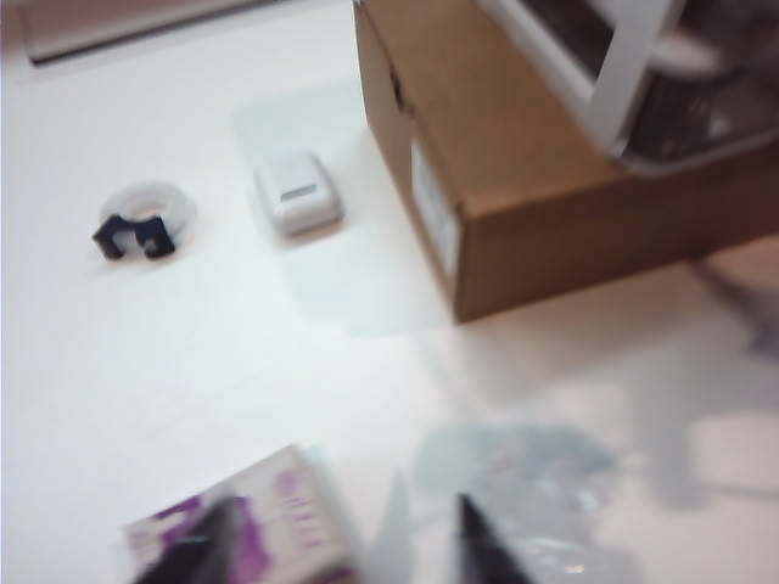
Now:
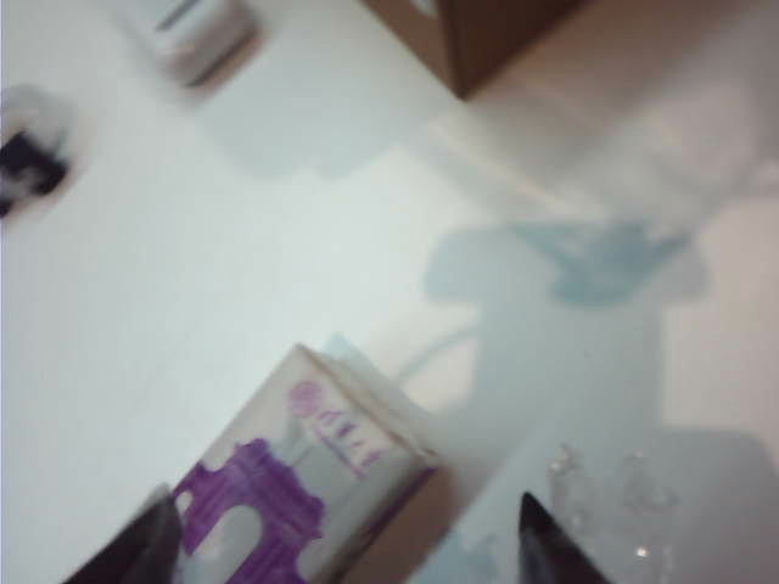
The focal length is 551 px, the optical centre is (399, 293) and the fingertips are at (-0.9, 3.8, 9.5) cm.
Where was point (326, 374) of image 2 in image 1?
[305, 473]
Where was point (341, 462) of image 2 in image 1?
[293, 537]
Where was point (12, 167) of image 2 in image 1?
[143, 236]
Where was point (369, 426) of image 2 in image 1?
[324, 521]
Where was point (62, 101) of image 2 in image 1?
[190, 203]
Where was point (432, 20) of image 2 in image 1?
[450, 274]
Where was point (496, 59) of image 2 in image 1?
[486, 309]
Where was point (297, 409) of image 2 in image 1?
[277, 489]
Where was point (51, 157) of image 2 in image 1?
[171, 238]
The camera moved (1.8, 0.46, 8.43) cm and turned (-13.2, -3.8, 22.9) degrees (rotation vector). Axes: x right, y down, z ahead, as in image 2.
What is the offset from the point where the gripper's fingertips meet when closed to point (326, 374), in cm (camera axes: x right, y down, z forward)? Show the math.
Match in image 1: (305, 473)
Lens distortion: small
With the camera's turn undone = (305, 473) rotated by (13.2, 3.8, -22.9) degrees = (394, 356)
Shift in x = 394 - 326 = 68 px
Pixels from centre = 394 - 399 = -5 px
Depth = (focal length * move right - pixels from centre * move ahead) / shift = (551 * 1.8 - (-5) * 8.43) / 68 = (991.8 - (-42.15)) / 68 = 1033.95 / 68 = 15.2 cm
Right of the camera = (x - centre x) * depth / focal length = (326 - 399) * 15.2 / 551 = -2.0 cm
Down from the camera = (y - centre y) * depth / focal length = (374 - 293) * 15.2 / 551 = 2.2 cm
Offset = (right, down, depth) - fingertips = (-2.0, 2.2, 15.2) - (-0.9, 3.8, 9.5) = (-1.1, -1.6, 5.7) cm
Is that point where the fingertips would close? no
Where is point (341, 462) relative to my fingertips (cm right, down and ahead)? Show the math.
Match in image 1: (293, 537)
Lens distortion: small
With the camera's turn undone = (293, 537) rotated by (13.2, 3.8, -22.9) degrees = (407, 412)
Shift in x = 407 - 341 = 66 px
Pixels from centre = 407 - 399 = 8 px
Depth = (focal length * move right - pixels from centre * move ahead) / shift = (551 * 1.8 - 8 * 8.43) / 66 = (991.8 - 67.44) / 66 = 924.36 / 66 = 14.0 cm
Right of the camera = (x - centre x) * depth / focal length = (341 - 399) * 14.0 / 551 = -1.5 cm
Down from the camera = (y - centre y) * depth / focal length = (462 - 293) * 14.0 / 551 = 4.3 cm
Offset = (right, down, depth) - fingertips = (-1.5, 4.3, 14.0) - (-0.9, 3.8, 9.5) = (-0.6, 0.5, 4.5) cm
Is that point where the fingertips would close? no
